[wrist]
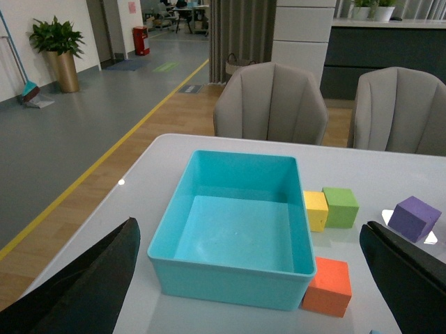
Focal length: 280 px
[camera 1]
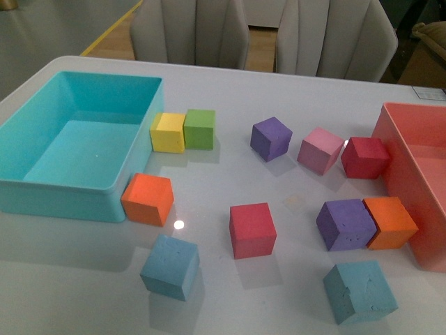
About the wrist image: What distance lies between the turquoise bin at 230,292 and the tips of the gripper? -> That's about 0.348 m.
